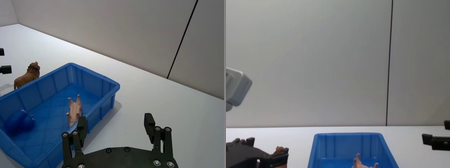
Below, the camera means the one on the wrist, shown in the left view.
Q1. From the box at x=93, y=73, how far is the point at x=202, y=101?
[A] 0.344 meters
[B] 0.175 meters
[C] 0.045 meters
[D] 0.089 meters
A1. [A]

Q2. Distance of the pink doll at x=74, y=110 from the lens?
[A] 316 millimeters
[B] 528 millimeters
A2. [A]

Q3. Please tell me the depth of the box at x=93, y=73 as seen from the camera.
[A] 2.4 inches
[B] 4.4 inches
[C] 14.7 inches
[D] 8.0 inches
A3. [C]

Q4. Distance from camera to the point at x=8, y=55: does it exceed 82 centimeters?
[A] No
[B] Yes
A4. [A]

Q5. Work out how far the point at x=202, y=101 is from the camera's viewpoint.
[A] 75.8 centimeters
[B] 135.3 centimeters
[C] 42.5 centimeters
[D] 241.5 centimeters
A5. [C]

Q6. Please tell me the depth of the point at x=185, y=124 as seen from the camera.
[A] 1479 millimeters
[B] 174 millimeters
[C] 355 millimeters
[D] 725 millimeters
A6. [C]

